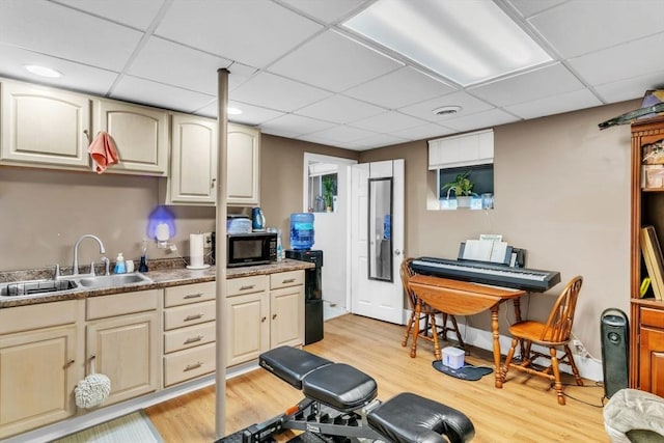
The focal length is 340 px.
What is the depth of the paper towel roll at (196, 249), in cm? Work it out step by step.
Endpoints: (196, 233), (196, 268)
Physical span ≈ 32.7 cm
Apparent span = 268 - 233 = 35 px
Distance = focal length · physical span / apparent span = 340 · 32.7 / 35 = 317.7 cm
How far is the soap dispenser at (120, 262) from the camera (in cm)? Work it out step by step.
Endpoints: (120, 252), (120, 274)
Physical span ≈ 17.8 cm
Apparent span = 274 - 252 = 22 px
Distance = focal length · physical span / apparent span = 340 · 17.8 / 22 = 275.1 cm
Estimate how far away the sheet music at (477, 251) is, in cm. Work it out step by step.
Endpoints: (463, 250), (492, 250)
Physical span ≈ 29.4 cm
Apparent span = 492 - 463 = 29 px
Distance = focal length · physical span / apparent span = 340 · 29.4 / 29 = 344.7 cm
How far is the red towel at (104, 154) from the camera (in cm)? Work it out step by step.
Endpoints: (98, 132), (108, 168)
Physical span ≈ 27.3 cm
Apparent span = √((108 - 98)² + (168 - 132)²) = 37 px
Distance = focal length · physical span / apparent span = 340 · 27.3 / 37 = 250.9 cm
